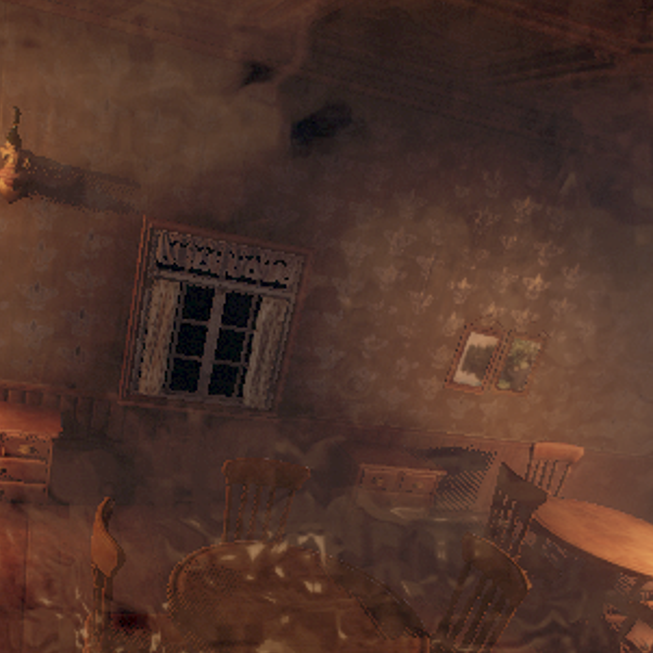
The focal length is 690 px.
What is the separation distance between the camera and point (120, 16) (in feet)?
18.6

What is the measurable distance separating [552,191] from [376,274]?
6.17 ft

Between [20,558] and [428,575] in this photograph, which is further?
[428,575]

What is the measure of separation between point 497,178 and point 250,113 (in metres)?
2.45

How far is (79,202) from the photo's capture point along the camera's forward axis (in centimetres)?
583

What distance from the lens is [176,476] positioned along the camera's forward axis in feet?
21.6

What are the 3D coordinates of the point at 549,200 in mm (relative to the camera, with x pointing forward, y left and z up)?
(7458, -2072, 1107)

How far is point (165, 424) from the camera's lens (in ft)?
21.1

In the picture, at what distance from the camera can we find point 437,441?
759cm

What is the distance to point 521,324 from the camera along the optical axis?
7.68 metres

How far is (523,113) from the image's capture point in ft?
23.1

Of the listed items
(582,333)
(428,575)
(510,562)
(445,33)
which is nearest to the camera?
(510,562)

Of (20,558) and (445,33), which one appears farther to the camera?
(445,33)

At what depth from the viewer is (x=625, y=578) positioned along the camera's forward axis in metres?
7.12

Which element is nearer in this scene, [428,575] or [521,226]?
[428,575]

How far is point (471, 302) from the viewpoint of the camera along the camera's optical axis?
7.40 m

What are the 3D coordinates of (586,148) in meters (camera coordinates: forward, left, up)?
(7.36, -2.34, 1.54)

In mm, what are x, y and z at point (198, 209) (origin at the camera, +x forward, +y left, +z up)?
(6208, 1133, 968)

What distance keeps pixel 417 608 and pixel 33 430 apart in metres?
3.44

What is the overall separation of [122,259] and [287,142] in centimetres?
173

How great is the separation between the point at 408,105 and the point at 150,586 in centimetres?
460

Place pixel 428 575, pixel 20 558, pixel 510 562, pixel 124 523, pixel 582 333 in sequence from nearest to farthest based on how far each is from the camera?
1. pixel 510 562
2. pixel 20 558
3. pixel 124 523
4. pixel 428 575
5. pixel 582 333

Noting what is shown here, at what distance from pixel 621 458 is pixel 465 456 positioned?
2.06 metres
